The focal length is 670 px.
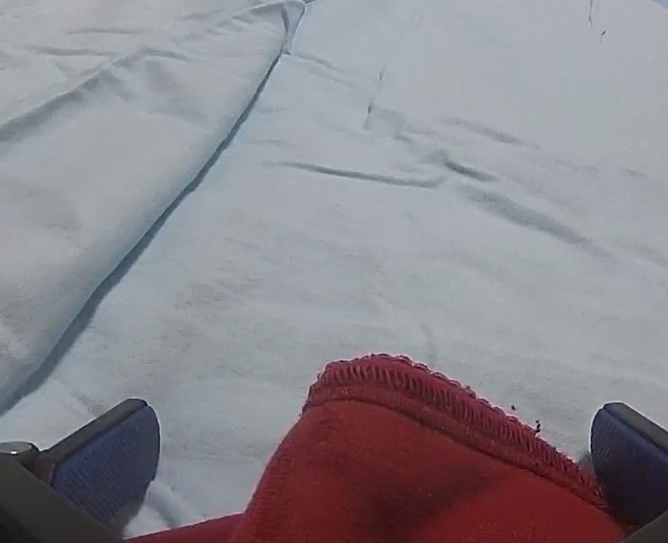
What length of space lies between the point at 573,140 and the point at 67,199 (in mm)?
213

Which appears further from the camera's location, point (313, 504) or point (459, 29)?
point (459, 29)

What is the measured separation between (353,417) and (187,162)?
13.2 cm

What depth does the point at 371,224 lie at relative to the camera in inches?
8.41

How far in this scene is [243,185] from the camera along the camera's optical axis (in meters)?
0.22

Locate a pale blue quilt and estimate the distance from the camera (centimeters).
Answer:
(368, 138), 25.9 centimeters

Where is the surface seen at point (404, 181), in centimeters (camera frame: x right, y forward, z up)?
(2.5, 23.7, 3.2)

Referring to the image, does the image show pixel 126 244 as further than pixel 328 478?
Yes

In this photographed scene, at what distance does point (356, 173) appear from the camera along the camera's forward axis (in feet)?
0.78

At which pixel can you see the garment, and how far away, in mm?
(413,496), 109 mm

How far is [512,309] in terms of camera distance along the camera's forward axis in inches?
7.47

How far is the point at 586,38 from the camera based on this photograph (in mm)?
409

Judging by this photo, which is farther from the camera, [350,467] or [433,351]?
[433,351]

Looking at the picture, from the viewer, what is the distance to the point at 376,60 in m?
0.32

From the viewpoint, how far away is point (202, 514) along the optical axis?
0.416 ft

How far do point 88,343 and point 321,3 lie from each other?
0.29 meters

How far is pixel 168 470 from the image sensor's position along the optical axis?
0.443 ft

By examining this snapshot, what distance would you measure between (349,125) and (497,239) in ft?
0.27

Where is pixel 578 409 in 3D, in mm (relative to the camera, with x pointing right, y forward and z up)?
(62, 162, -36)
